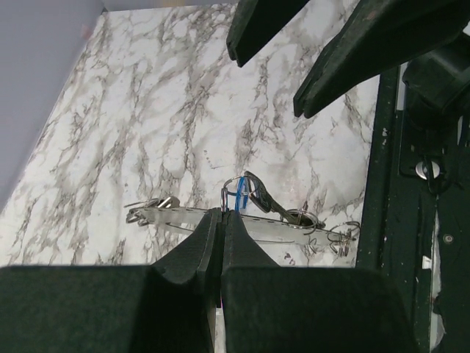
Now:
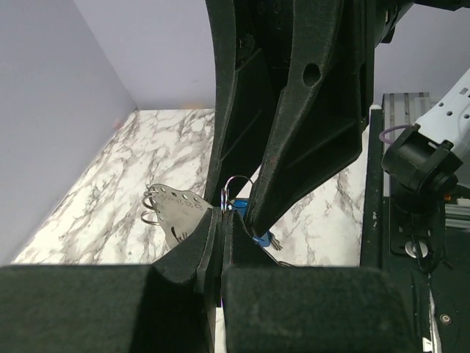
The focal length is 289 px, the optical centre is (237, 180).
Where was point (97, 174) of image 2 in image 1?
[75, 98]
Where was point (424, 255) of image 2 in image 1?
[435, 176]
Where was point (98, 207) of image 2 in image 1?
[84, 136]
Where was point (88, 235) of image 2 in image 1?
[79, 168]
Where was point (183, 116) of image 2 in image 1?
[162, 17]
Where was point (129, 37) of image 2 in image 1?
out of view
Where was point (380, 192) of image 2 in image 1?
[393, 104]
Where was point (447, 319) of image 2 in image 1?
[450, 239]
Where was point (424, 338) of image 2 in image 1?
[424, 257]
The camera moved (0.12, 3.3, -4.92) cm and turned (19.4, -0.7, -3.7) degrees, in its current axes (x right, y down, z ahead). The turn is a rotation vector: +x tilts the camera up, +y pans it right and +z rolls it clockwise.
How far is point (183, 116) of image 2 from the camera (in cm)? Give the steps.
Same point in image 1: (162, 17)
Lens distortion: small
Without the rotation = (162, 17) rotated by (-19.4, 0.7, 3.7) degrees = (181, 125)
Disparity in y = 125 − 116 = 9 px, too small to triangulate
Estimated depth ≈ 83.9 cm
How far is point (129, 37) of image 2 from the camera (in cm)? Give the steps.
Same point in image 1: out of view, so can't triangulate
Estimated depth ≈ 76.2 cm
